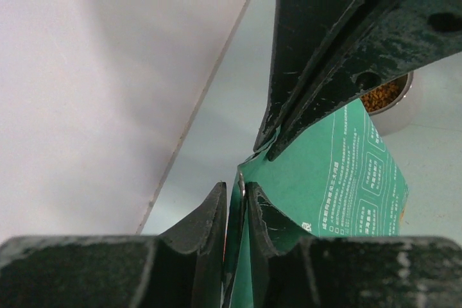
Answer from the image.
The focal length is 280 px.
the kibble near [381, 96] range from camera = 17.3 inches
lateral correction for the kibble near [381, 96] = right
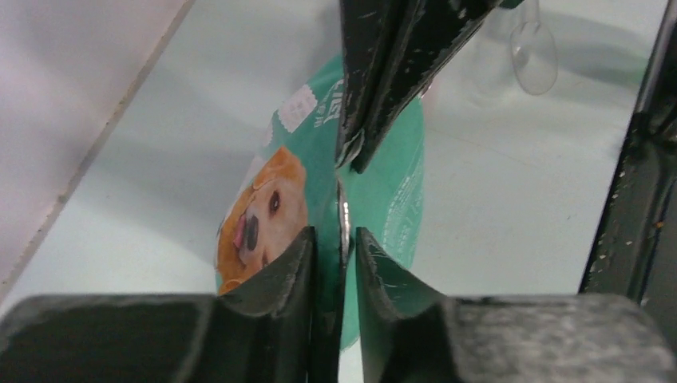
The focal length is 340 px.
the teal bag near [287, 201] range from camera = 6.8 inches
lateral correction for the teal bag near [287, 201] = left
